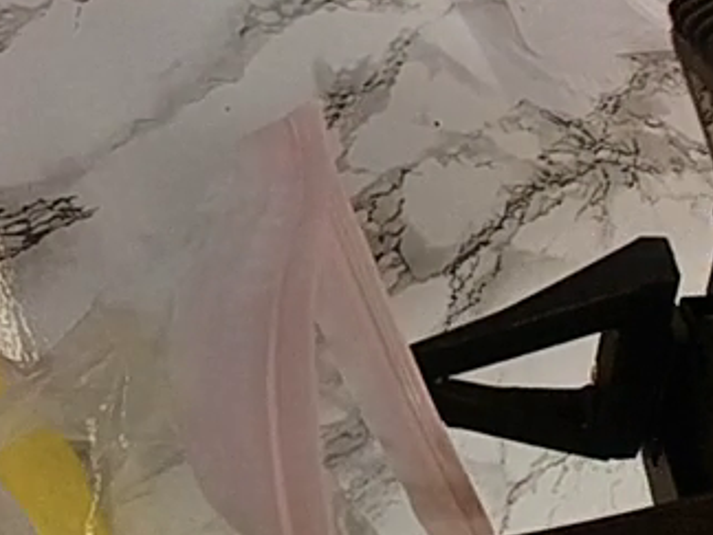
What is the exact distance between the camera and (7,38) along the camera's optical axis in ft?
0.917

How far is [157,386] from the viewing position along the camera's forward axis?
0.885 ft

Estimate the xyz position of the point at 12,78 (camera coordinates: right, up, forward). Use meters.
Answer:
(-0.142, 0.075, 0.276)

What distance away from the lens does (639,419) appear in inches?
7.22

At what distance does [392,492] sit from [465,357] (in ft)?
0.473

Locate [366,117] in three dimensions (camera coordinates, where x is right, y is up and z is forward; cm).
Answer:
(0.5, 7.1, 34.9)

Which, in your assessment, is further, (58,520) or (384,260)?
(384,260)

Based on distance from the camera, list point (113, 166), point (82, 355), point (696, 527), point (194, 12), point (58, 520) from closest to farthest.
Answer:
point (696, 527) < point (58, 520) < point (82, 355) < point (113, 166) < point (194, 12)

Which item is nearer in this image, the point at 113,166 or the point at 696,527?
the point at 696,527

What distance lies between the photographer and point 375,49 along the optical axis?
365mm

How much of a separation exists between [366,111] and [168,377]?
0.159m

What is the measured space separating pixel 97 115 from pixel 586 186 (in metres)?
0.263

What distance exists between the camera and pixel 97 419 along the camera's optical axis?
25.6cm

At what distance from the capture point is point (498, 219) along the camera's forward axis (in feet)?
1.201

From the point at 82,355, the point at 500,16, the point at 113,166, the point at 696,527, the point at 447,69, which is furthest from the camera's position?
the point at 500,16

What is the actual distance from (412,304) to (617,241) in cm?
14.5

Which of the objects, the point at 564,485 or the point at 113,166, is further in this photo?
the point at 564,485

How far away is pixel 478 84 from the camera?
389 millimetres

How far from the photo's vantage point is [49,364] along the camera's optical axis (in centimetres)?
25.4

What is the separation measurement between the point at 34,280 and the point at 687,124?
422 millimetres

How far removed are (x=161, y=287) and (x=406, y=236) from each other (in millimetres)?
116

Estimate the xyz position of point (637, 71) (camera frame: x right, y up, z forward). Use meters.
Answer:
(0.189, 0.130, 0.462)

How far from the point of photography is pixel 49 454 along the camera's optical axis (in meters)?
0.238
